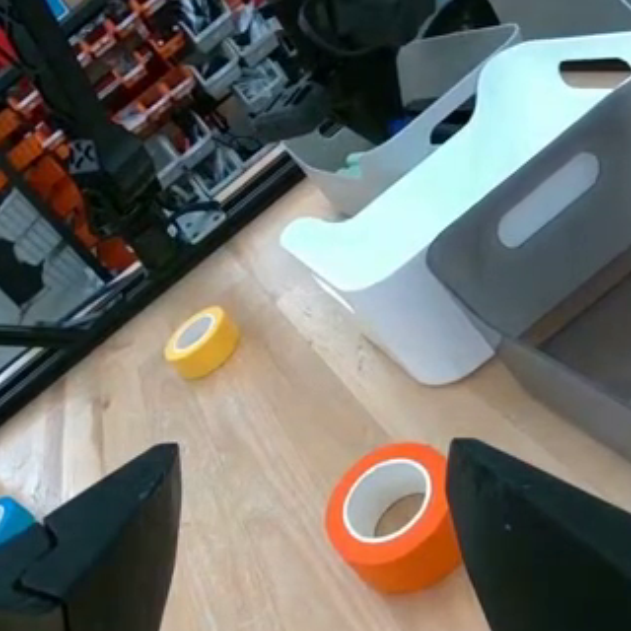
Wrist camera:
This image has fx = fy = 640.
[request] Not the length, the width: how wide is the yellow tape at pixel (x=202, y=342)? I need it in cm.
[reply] 5.9 cm
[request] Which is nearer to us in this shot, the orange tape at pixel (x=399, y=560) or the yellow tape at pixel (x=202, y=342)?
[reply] the orange tape
